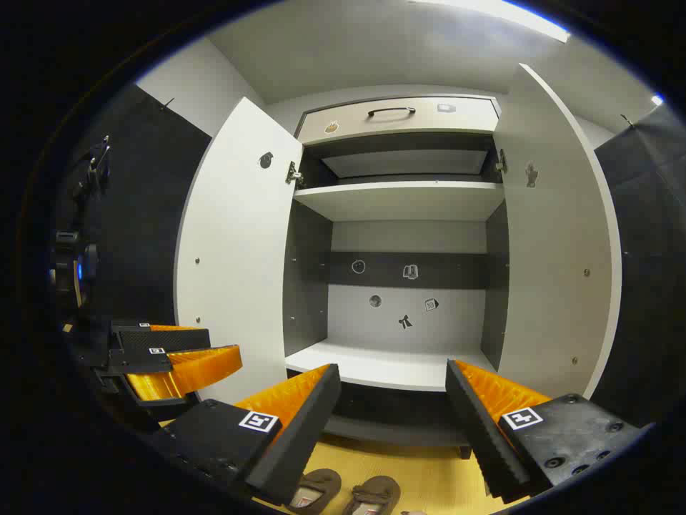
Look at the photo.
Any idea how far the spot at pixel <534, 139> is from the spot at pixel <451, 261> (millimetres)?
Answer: 475 millimeters.
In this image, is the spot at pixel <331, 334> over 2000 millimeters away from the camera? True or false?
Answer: False.
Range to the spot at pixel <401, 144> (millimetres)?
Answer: 526 millimeters.
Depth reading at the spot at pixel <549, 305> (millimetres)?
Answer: 200 millimeters.
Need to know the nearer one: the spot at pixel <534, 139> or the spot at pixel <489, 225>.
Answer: The spot at pixel <534, 139>.
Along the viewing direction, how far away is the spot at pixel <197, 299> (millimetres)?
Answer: 296 millimeters.
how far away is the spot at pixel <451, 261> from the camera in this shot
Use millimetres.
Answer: 622 millimeters.
